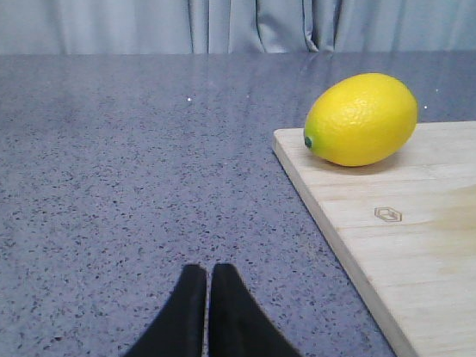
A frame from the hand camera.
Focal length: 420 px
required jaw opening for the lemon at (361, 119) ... 8 cm
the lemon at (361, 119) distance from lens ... 29 cm
